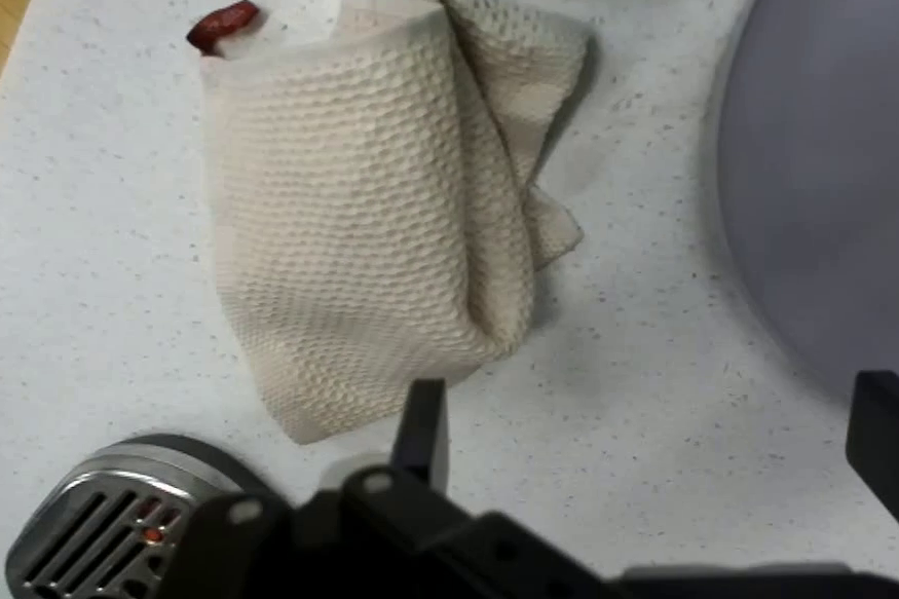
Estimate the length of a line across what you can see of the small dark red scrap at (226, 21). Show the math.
Physical size ≈ 2.8 cm
Endpoints: (197, 47), (249, 1)
Apparent size = √((249 − 197)² + (47 − 1)²) = 69 px
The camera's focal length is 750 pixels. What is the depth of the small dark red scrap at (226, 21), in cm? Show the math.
Distance = focal length × physical size ÷ apparent size = 750 × 2.8 ÷ 69 = 30.4 cm
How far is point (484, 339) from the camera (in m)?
0.286
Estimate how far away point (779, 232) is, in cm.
30.0
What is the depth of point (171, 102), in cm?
32.3
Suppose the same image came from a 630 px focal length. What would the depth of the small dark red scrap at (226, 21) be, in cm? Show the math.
Distance = focal length × physical size ÷ apparent size = 630 × 2.8 ÷ 69 = 25.6 cm
